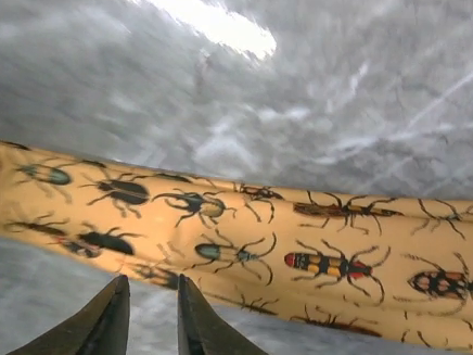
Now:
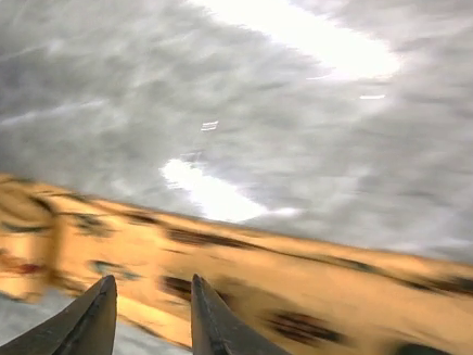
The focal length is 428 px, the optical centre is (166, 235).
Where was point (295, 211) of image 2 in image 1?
[303, 111]
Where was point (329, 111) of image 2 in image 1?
[336, 17]
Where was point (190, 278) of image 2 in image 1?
moved
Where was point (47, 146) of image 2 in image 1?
[31, 63]
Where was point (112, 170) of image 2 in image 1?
[112, 86]
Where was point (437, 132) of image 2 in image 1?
[427, 33]
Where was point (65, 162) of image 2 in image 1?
[55, 80]
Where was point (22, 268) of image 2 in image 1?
moved
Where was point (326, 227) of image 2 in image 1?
[331, 124]
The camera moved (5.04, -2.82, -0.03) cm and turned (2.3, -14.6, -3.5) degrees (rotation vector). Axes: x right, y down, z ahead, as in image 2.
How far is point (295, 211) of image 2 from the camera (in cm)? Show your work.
In image 1: (303, 111)
Lens distortion: small
Corrected for the turn = (303, 111) rotated by (-2.3, 14.6, 3.5) degrees = (443, 128)
Shift in x = 443 - 295 = 148 px
Pixels from centre = 443 - 166 = 277 px
Depth = (focal length * move right - pixels from centre * move ahead) / shift = (428 * 5.04 - 277 * (-0.03)) / 148 = (2157.12 - (-8.31)) / 148 = 2165.43 / 148 = 14.6 cm
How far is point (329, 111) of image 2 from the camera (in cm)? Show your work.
In image 1: (336, 17)
Lens distortion: small
Corrected for the turn = (336, 17) rotated by (-2.3, 14.6, 3.5) degrees = (490, 22)
Shift in x = 490 - 329 = 161 px
Pixels from centre = 490 - 166 = 324 px
Depth = (focal length * move right - pixels from centre * move ahead) / shift = (428 * 5.04 - 324 * (-0.03)) / 161 = (2157.12 - (-9.72)) / 161 = 2166.84 / 161 = 13.5 cm
